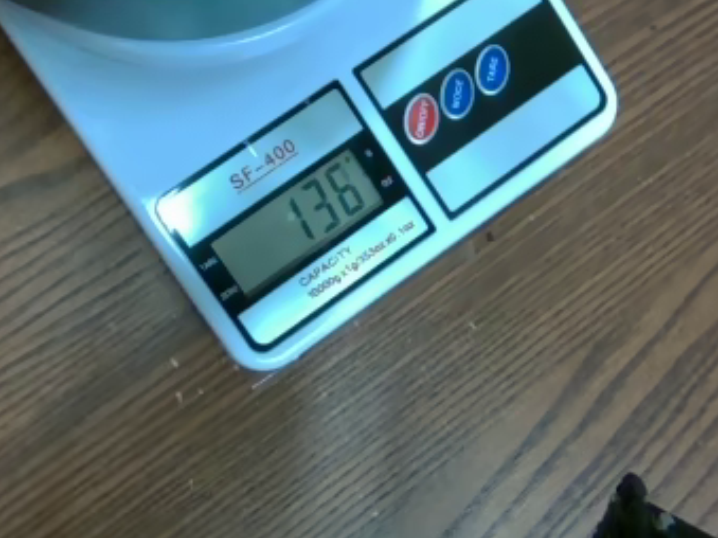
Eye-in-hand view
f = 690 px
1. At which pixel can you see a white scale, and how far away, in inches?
[511, 94], 9 inches
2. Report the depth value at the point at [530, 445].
around 9 inches
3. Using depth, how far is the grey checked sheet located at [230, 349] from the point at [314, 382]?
can't see any grey checked sheet
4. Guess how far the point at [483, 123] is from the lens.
around 9 inches
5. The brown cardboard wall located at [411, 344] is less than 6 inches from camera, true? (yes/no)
not visible
